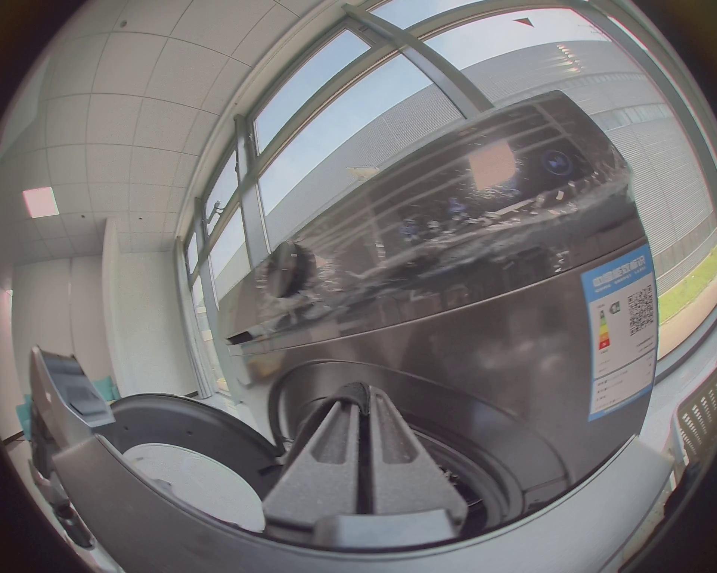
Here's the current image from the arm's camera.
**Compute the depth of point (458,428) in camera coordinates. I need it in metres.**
It's roughly 0.128 metres from the lens.

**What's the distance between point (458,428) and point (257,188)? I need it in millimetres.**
roughly 1847 millimetres

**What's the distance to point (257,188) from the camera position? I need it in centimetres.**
Its depth is about 141.2 centimetres.

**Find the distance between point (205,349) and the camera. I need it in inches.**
It's roughly 104.9 inches from the lens.

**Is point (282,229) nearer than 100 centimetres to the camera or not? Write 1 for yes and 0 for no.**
0

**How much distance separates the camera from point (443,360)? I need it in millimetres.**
Its depth is about 124 millimetres.

